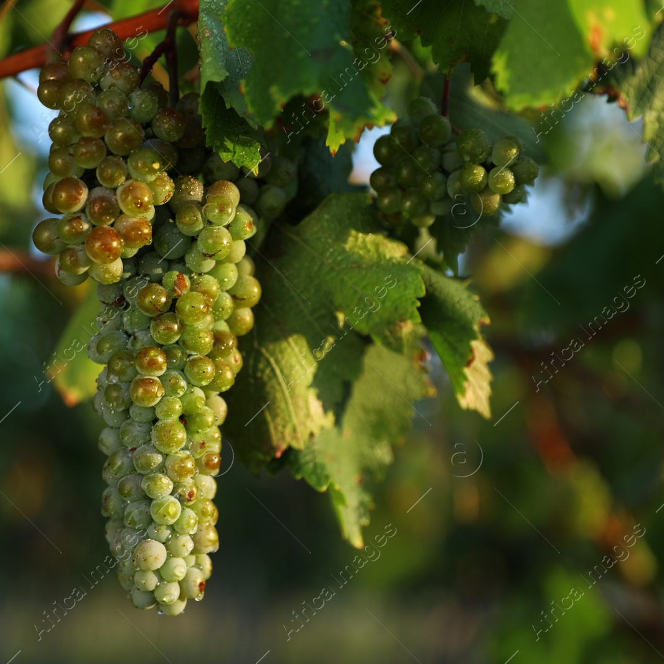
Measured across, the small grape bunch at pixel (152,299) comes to 6.4 centimeters.
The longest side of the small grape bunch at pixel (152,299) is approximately 19.1 centimeters.
